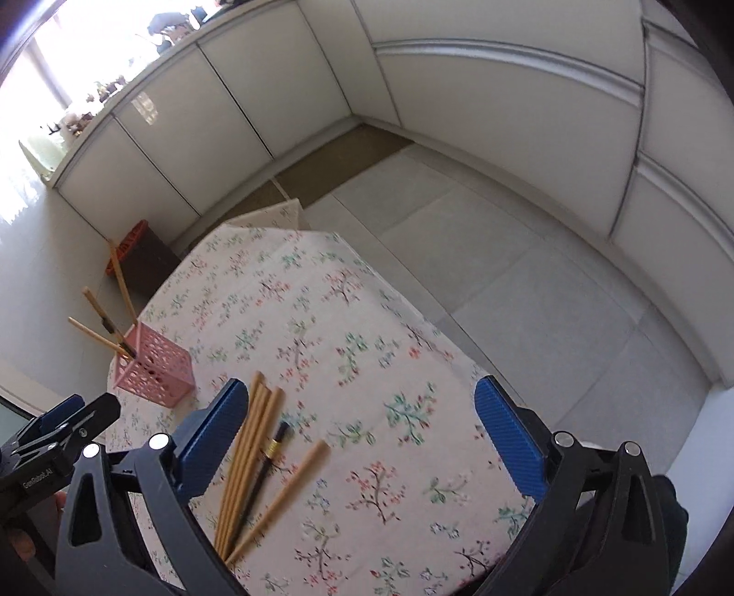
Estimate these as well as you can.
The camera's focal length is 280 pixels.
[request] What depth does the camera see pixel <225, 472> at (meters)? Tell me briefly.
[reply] About 0.249 m.
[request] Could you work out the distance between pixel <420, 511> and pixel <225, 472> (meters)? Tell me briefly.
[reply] Around 0.214 m.
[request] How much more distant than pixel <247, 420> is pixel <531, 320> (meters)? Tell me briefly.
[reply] Approximately 0.202 m.
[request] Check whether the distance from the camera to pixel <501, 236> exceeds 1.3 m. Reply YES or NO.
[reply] NO.
